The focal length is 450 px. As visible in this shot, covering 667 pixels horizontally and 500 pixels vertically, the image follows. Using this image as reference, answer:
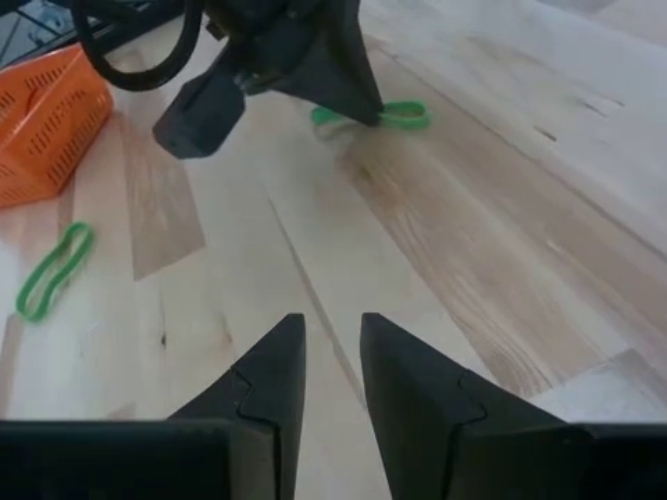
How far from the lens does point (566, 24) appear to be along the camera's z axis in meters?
0.288

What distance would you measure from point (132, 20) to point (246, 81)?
385mm

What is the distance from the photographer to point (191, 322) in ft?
0.708

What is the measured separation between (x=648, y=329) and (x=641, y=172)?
0.253 feet

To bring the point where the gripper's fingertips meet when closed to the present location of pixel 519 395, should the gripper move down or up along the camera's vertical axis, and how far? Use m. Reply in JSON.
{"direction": "down", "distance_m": 0.030}

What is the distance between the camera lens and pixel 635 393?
0.150 meters

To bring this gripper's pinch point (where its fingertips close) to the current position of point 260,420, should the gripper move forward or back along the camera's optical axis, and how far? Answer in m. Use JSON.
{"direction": "back", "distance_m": 0.051}

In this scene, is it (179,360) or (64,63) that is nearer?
(179,360)

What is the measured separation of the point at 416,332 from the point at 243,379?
122mm

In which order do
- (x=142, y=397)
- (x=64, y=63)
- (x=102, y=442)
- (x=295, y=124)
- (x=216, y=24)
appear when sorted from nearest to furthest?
1. (x=102, y=442)
2. (x=142, y=397)
3. (x=216, y=24)
4. (x=295, y=124)
5. (x=64, y=63)

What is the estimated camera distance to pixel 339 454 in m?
0.160

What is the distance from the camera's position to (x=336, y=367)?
181mm

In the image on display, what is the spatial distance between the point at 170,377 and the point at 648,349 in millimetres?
184

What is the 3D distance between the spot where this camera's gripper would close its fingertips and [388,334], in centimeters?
1.9

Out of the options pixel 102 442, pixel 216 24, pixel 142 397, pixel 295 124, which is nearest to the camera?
pixel 102 442

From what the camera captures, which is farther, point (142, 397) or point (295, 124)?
point (295, 124)

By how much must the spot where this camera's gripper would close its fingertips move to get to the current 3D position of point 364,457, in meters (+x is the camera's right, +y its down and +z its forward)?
(0.011, 0.053, 0.047)

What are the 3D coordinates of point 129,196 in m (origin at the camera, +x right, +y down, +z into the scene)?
(-0.142, -0.037, 0.303)

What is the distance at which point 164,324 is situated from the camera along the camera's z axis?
0.220 m

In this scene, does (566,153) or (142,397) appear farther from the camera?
(566,153)

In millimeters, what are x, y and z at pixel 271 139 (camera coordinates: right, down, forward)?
(-42, -73, 298)

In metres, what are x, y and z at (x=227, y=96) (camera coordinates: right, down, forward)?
(-0.049, -0.071, 0.204)

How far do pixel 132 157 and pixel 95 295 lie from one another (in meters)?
0.134

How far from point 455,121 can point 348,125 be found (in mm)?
64

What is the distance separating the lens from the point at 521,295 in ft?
0.595

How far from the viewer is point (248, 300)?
0.215 metres

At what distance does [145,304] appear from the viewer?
232 millimetres
